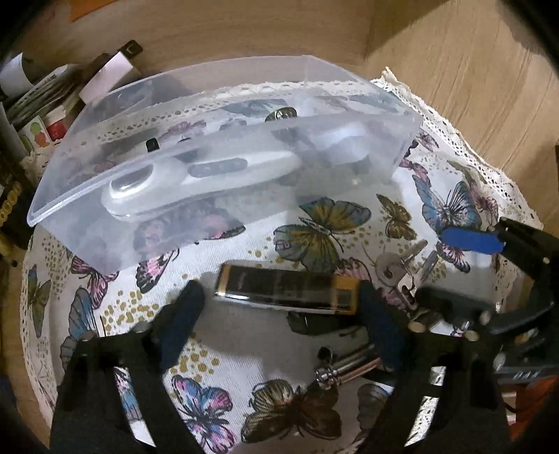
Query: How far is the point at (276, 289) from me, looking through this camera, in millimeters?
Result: around 108 millimeters
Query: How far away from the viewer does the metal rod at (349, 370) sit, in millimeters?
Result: around 84 millimeters
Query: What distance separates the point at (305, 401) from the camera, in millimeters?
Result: around 84 millimeters
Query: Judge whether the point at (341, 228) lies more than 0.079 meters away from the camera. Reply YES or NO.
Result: YES
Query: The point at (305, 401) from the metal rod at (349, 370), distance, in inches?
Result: around 1.2 inches
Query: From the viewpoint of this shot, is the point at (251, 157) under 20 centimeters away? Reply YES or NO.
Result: YES
